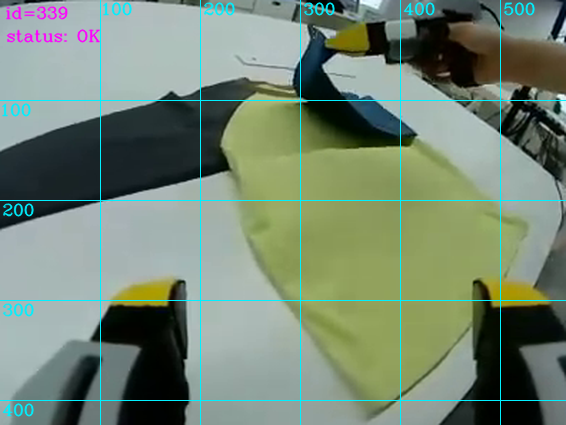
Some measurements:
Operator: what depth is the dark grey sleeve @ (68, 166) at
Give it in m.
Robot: 0.224m, roughly.
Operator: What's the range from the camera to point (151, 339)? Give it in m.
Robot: It's 0.077m away.
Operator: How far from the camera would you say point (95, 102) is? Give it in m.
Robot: The camera is 0.306m from point (95, 102).
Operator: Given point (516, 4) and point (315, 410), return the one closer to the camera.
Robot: Point (315, 410) is the nearer one.
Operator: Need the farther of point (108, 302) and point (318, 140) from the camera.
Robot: point (318, 140)
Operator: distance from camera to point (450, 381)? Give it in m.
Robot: 0.170m or so.
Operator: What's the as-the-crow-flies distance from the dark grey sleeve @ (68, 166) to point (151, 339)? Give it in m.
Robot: Looks like 0.227m.
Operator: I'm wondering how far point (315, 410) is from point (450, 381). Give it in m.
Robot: Somewhere around 0.102m.
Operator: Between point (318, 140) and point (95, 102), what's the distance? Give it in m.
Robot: 0.291m or so.
